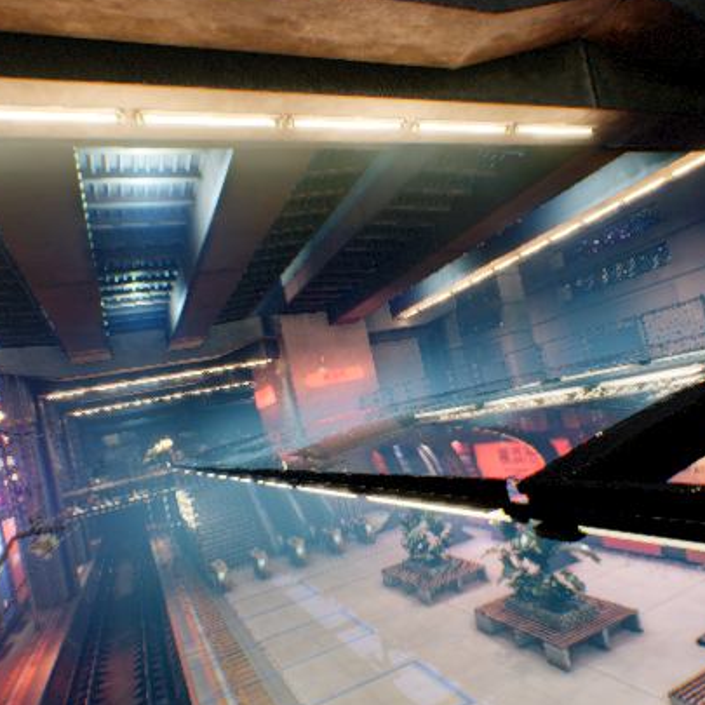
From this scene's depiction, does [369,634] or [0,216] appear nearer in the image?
[0,216]

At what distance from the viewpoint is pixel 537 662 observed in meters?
13.3

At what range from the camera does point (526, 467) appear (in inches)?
922

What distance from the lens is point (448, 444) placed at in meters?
26.7

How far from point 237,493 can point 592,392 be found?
34601 mm

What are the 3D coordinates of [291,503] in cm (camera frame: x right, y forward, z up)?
(-384, 3601, -998)

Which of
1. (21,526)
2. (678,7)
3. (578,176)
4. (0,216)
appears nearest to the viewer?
(678,7)

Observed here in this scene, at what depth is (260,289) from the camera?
3425 cm

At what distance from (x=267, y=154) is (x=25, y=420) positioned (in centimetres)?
2792

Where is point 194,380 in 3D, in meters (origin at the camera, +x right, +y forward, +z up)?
(-14.08, 51.52, -2.75)

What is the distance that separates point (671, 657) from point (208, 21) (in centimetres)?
1557

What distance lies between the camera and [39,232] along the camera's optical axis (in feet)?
53.3

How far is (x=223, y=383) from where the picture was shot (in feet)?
177

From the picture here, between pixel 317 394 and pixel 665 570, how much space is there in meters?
26.8

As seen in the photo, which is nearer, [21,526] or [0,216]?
[0,216]

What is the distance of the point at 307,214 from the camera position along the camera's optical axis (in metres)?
22.8

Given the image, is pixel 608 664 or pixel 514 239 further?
pixel 514 239

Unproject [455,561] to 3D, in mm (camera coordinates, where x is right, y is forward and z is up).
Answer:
(3956, 20410, -7995)

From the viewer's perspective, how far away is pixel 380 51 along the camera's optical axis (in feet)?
32.0

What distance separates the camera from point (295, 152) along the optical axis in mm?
14457

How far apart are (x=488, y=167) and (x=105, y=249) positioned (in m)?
15.2

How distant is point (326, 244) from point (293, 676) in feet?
68.5

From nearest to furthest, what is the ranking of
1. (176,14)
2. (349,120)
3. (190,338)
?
(176,14)
(349,120)
(190,338)
